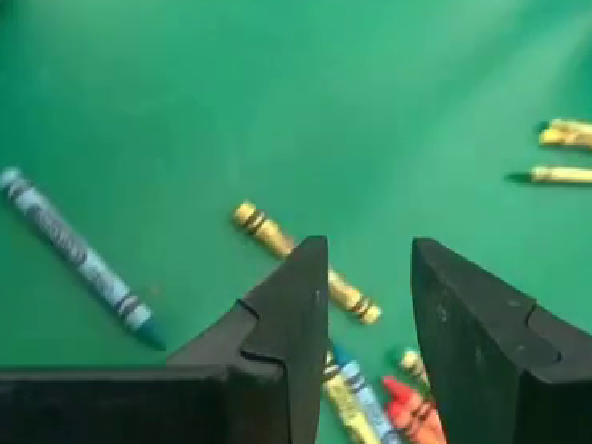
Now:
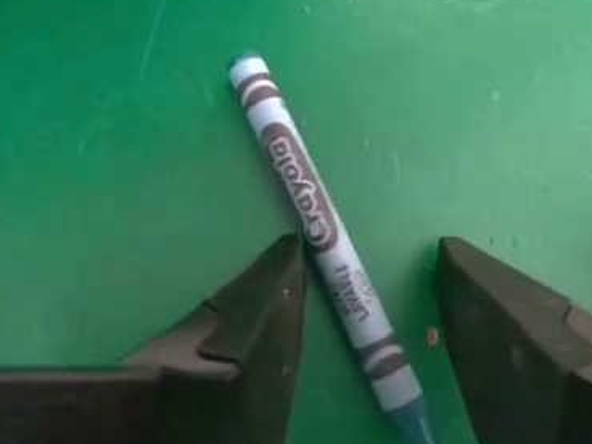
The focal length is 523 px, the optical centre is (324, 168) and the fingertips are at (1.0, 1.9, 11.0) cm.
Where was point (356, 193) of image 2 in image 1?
[91, 227]
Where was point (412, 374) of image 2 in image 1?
[145, 307]
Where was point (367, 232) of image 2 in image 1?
[103, 243]
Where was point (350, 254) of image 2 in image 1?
[97, 260]
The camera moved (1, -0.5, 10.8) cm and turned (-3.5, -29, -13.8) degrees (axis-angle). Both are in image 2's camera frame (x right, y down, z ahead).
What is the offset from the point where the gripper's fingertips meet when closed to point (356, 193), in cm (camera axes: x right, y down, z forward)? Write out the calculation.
Match in image 1: (91, 227)
Lens distortion: small, but the point shifts too little to triangulate reliably
Depth by eye: about 10.4 cm
Right of the camera = (x - centre x) * depth / focal length = (356 - 324) * 10.4 / 523 = 0.6 cm
Down from the camera = (y - centre y) * depth / focal length = (193 - 168) * 10.4 / 523 = 0.5 cm
Offset = (right, down, depth) - fingertips = (0.6, 0.5, 10.4) - (1.0, 1.9, 11.0) = (-0.4, -1.4, -0.6) cm
Is that point where the fingertips would close? maybe
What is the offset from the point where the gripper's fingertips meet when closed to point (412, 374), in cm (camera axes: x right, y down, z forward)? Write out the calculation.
Match in image 1: (145, 307)
Lens distortion: small
Without the rotation = (145, 307) rotated by (3.5, 29, 13.8) degrees = (393, 254)
Disparity in y = 254 - 374 = -120 px
Pixels from centre = 254 - 168 = 86 px
Depth = (focal length * move down - pixels from centre * move ahead) / disparity = (523 * (-0.5) - 86 * 10.8) / (-120) = (-261.5 - 928.8) / (-120) = -1190.3 / (-120) = 9.9 cm
Right of the camera = (x - centre x) * depth / focal length = (412 - 324) * 9.9 / 523 = 1.7 cm
Down from the camera = (y - centre y) * depth / focal length = (374 - 168) * 9.9 / 523 = 3.9 cm
Offset = (right, down, depth) - fingertips = (1.7, 3.9, 9.9) - (1.0, 1.9, 11.0) = (0.7, 2.0, -1.1) cm
Is that point where the fingertips would close? maybe
